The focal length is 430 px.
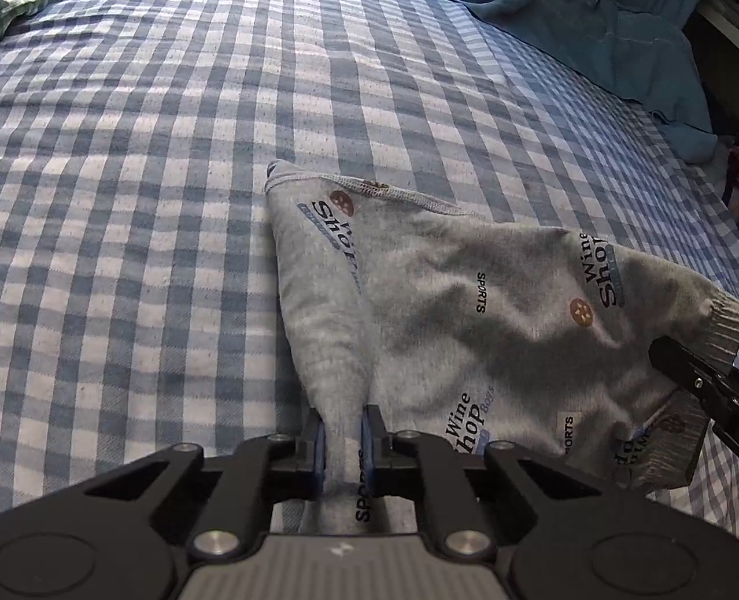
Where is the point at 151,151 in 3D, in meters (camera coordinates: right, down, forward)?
(-0.156, -0.110, 0.269)

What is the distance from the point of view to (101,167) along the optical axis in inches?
9.79

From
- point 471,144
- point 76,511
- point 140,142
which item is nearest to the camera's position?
point 76,511

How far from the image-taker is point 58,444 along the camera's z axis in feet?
0.54

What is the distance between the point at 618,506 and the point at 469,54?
0.63m

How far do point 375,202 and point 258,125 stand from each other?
0.443 feet

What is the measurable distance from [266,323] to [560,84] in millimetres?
681

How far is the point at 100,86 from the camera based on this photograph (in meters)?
0.28

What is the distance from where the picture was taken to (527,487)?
2.93 inches

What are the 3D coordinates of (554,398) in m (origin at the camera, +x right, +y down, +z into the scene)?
(0.108, 0.056, 0.229)

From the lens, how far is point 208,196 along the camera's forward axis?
266mm

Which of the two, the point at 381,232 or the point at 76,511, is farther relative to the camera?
the point at 381,232

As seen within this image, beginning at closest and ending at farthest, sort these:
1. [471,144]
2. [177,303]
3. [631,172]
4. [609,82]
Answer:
[177,303]
[471,144]
[631,172]
[609,82]

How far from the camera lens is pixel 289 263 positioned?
0.700 ft

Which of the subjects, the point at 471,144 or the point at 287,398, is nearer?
the point at 287,398

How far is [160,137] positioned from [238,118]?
0.216 ft

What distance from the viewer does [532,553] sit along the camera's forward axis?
5.4 cm

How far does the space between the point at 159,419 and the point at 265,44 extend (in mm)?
379

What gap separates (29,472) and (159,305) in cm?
12.0

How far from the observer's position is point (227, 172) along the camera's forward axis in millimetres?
280

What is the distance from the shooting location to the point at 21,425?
159mm

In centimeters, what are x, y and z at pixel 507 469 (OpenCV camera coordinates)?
(3.0, 3.6, 8.3)

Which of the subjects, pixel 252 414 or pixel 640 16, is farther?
pixel 640 16
